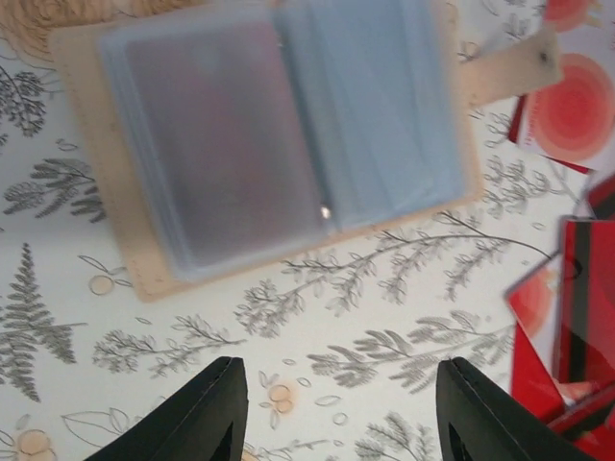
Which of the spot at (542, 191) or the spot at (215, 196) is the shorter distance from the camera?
the spot at (215, 196)
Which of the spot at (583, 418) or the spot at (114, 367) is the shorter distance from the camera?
the spot at (114, 367)
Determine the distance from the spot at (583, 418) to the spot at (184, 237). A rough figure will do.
about 9 inches
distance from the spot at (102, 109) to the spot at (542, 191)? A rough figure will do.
about 8 inches
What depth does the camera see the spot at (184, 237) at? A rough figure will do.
about 7 inches
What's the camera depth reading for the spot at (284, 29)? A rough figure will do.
about 7 inches
